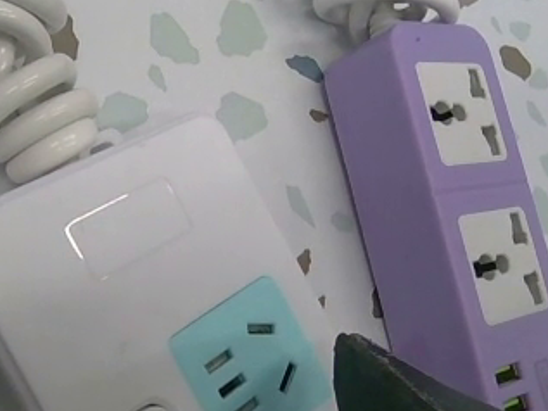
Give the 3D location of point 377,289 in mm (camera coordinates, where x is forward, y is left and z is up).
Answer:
(226, -33, -28)

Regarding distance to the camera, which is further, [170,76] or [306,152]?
[306,152]

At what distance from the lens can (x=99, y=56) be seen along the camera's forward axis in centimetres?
19.2

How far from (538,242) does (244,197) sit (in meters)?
0.116

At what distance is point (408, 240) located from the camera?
216mm

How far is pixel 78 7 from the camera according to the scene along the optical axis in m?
0.192

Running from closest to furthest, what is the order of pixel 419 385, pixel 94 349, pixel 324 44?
pixel 419 385 < pixel 94 349 < pixel 324 44

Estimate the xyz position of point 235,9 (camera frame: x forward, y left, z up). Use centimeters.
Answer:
(22.9, 1.3, 6.6)

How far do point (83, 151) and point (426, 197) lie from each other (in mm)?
106

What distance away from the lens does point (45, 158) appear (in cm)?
14.7

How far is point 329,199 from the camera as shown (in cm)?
22.9

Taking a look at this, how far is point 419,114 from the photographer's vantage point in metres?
0.213

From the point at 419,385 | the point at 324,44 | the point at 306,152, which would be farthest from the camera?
the point at 324,44

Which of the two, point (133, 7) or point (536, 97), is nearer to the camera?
point (133, 7)

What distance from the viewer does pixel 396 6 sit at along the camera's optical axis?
0.806ft

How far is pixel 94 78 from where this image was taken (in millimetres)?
189

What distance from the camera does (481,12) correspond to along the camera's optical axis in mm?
318

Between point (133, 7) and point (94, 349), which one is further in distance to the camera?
point (133, 7)

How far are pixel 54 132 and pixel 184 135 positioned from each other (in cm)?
3.0

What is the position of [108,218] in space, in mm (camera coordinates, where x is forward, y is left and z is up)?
(141, 35, -3)

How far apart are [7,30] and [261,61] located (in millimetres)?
98

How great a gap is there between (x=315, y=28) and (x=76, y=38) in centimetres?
9.4

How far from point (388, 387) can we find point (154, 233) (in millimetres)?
60
